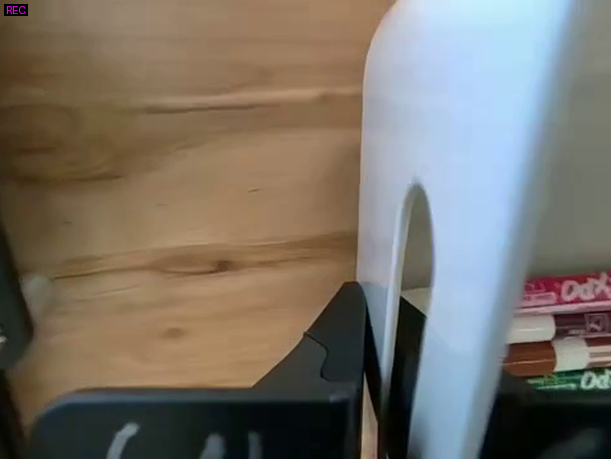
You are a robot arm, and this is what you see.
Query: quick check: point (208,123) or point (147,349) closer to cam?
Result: point (208,123)
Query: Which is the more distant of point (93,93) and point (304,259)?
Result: point (304,259)
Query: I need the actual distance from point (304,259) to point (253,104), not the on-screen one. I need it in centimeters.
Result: 4.9 cm
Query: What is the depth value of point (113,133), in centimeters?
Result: 11.5 cm
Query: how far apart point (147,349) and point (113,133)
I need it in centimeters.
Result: 6.9 cm
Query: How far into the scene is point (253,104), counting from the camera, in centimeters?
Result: 11.5 cm
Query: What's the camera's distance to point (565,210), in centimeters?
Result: 12.9 cm
